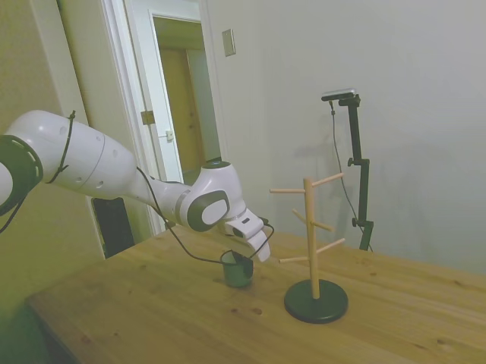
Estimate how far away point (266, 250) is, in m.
0.725
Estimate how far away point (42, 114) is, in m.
0.435
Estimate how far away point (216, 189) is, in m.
0.672
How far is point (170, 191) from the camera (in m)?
0.707
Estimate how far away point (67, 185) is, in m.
0.469
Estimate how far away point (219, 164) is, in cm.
69.1
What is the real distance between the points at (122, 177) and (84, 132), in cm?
9.3
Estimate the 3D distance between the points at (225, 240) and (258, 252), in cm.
13.6
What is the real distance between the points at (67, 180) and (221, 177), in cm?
31.2
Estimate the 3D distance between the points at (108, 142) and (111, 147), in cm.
1.1
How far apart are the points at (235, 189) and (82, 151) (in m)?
0.346
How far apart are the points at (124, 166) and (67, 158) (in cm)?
8.8
